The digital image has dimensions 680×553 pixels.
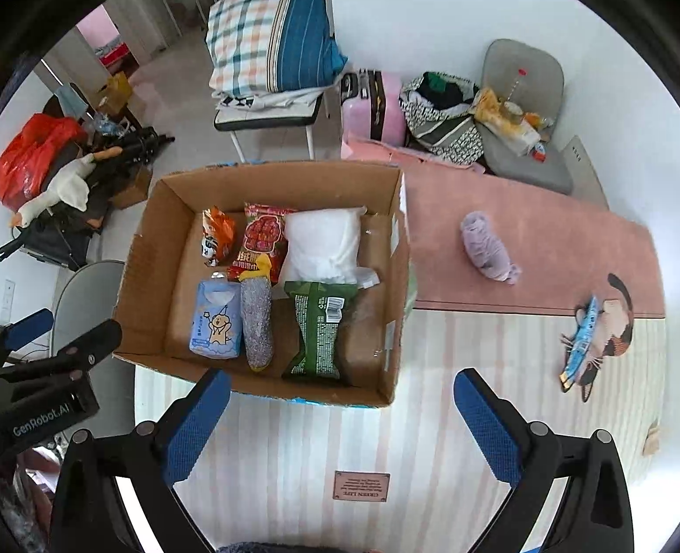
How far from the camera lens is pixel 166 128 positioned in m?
1.57

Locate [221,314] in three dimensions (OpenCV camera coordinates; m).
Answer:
(-0.152, 0.047, 0.322)

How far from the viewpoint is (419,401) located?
31.7cm

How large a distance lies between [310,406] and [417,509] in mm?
226

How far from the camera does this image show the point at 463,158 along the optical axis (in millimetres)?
855

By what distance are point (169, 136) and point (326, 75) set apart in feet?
4.78

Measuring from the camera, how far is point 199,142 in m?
1.46

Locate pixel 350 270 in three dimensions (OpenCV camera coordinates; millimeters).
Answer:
(13, -7, 315)

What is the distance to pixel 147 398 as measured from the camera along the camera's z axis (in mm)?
328

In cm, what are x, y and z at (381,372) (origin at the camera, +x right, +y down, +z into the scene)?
(5.0, 11.3, 30.5)

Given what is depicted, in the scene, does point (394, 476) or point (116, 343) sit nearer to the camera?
point (116, 343)

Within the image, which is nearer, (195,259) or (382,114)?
(195,259)

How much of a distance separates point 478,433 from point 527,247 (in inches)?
15.84

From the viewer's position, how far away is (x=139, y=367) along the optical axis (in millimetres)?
342

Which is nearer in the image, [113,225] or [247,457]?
[247,457]

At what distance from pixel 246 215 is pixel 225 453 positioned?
0.35 metres

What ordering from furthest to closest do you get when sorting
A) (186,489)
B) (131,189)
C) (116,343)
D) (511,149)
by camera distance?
1. (131,189)
2. (511,149)
3. (186,489)
4. (116,343)

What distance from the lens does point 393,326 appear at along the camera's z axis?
0.892 feet

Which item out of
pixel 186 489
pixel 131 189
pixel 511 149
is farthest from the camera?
pixel 131 189

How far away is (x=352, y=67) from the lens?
2.842 feet

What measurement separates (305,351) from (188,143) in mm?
1846

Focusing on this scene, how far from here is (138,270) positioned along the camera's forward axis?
11.64 inches

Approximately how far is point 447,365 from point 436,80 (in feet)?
3.50
